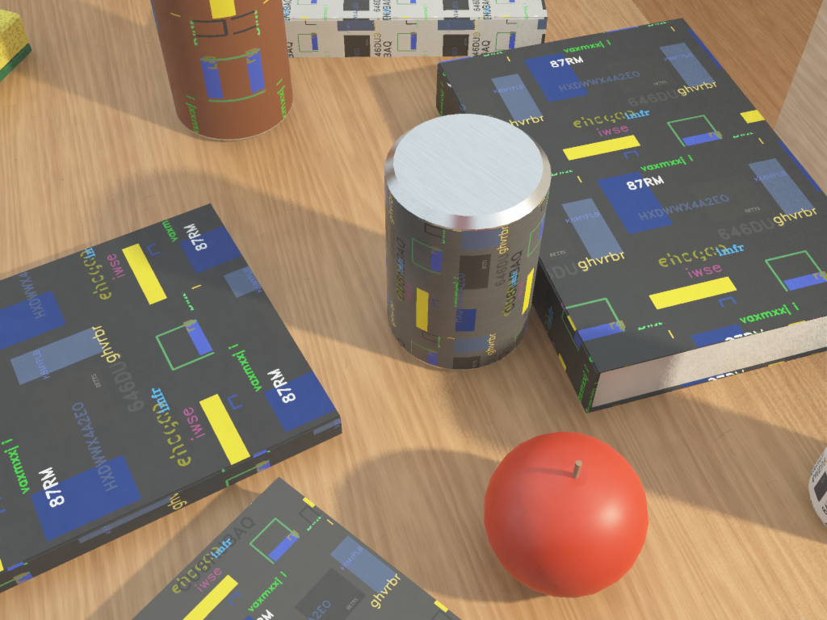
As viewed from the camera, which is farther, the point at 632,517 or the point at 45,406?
the point at 45,406

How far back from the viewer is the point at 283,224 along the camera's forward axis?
55.6 cm

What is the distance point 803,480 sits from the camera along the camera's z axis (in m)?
0.454

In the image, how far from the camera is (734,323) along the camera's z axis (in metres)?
0.469

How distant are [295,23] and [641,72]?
0.223 metres

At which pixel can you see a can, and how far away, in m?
(463,238), 0.413 m

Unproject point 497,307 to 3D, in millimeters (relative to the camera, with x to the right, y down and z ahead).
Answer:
(39, -1, 454)

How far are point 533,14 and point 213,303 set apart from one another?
0.296m

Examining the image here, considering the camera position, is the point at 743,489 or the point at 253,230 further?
the point at 253,230

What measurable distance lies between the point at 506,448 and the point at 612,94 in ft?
0.775

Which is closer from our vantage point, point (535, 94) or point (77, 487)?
point (77, 487)

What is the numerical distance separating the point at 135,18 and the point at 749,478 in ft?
1.654

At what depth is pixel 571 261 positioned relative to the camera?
49.3 cm

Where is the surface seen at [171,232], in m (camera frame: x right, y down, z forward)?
(-0.132, -0.042, 0.531)

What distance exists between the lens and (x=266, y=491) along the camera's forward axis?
43.0cm

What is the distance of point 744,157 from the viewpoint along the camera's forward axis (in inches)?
21.40

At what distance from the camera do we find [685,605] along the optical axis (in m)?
0.416

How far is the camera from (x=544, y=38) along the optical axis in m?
0.646
